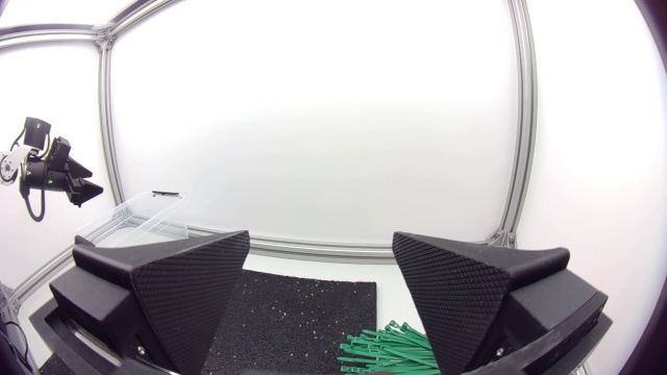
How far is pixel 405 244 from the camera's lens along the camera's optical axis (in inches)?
3.50

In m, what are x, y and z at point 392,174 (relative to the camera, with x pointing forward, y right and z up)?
(0.526, 0.157, 0.003)

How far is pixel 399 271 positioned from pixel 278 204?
0.344 metres

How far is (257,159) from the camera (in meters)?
0.565

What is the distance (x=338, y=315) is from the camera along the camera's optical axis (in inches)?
15.25

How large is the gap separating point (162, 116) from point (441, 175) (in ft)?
2.565

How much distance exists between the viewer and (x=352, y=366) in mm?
277

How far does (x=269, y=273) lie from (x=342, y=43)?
1.772 feet

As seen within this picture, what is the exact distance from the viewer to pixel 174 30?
48.9 centimetres

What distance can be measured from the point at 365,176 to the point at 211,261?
487 millimetres

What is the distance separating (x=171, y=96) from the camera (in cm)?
55.1

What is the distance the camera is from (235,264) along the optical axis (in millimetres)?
85

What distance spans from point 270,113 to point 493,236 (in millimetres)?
661

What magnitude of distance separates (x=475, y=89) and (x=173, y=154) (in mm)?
824

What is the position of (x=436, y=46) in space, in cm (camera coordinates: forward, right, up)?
(42.0, 24.6, 28.3)

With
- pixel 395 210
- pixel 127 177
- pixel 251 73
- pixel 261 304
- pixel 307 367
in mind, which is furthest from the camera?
pixel 127 177

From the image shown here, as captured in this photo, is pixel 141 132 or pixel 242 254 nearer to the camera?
pixel 242 254

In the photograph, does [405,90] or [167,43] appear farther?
[167,43]

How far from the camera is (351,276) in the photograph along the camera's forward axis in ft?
1.679

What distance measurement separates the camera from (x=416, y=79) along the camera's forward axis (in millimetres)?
453

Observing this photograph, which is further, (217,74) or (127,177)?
(127,177)

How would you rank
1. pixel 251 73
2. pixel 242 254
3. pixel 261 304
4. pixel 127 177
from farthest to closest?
pixel 127 177
pixel 251 73
pixel 261 304
pixel 242 254

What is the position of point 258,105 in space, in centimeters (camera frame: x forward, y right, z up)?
(52.3, -15.1, 16.4)
